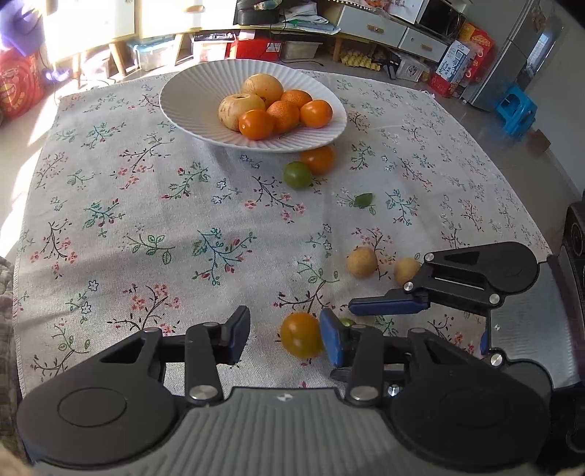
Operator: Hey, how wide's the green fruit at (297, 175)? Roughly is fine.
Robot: 1 in.
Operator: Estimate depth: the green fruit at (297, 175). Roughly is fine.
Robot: 10 in.
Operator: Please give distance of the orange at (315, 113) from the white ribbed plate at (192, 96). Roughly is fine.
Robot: 6 in.
